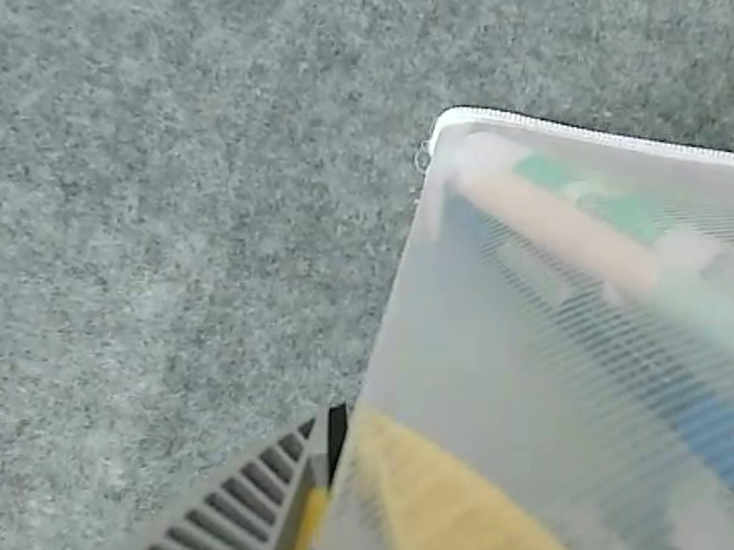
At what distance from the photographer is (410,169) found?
0.693 feet

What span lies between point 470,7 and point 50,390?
16.9 cm

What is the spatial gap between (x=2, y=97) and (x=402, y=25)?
0.107 metres

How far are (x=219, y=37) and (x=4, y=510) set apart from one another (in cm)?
16.3

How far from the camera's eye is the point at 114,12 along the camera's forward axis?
0.647ft

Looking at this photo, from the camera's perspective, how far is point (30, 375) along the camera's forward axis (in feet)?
0.754

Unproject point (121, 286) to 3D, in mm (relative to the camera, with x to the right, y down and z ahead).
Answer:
(-71, 3, 222)

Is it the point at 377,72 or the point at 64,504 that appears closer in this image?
the point at 377,72

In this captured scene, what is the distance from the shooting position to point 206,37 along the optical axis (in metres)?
0.199

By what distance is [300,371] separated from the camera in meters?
0.230

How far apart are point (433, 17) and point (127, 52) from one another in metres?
0.084

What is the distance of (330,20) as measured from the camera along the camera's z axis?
19.8cm

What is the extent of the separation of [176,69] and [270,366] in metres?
0.088

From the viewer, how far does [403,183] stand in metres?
0.212

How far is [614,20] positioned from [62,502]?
227mm

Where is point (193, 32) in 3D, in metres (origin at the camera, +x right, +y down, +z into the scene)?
(-0.044, -0.062, 0.199)

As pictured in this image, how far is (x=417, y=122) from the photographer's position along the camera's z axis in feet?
0.710

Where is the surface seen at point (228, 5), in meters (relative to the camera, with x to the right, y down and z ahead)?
(-0.035, -0.068, 0.196)

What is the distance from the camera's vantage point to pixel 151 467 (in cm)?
23.8

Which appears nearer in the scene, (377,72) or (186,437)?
(377,72)
